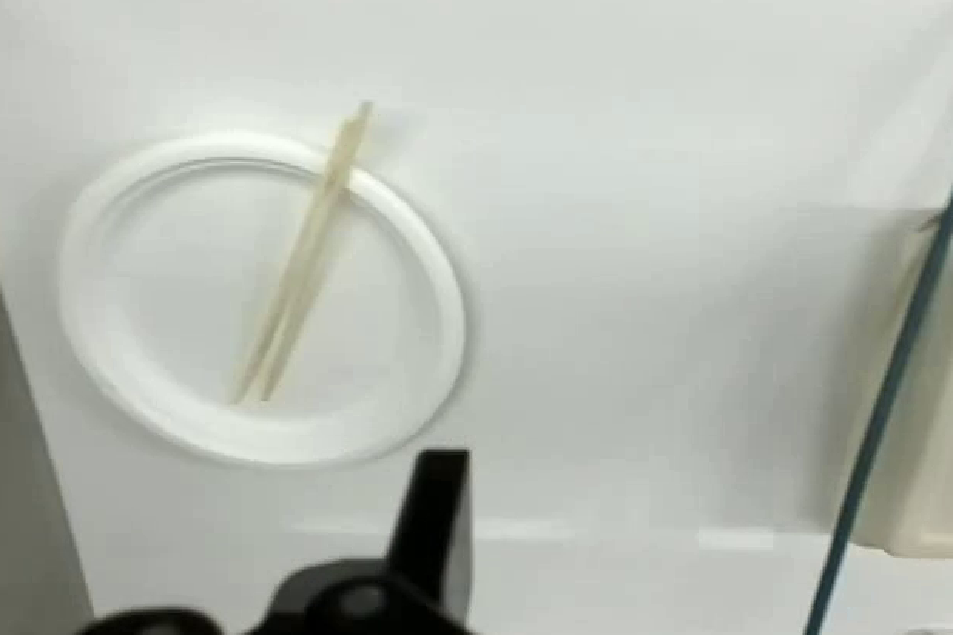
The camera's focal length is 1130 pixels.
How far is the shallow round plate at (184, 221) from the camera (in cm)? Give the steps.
Actual span ≈ 22.5 cm
Edge pixels: (60, 299), (463, 299)
Span in pixels = 463 − 60 = 403 px
Distance from the camera = focal length × actual span ÷ span in pixels = 1130 × 22.5 ÷ 403 = 63.1 cm
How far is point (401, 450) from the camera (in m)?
0.712
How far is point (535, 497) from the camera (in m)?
0.735
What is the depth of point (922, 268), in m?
0.561
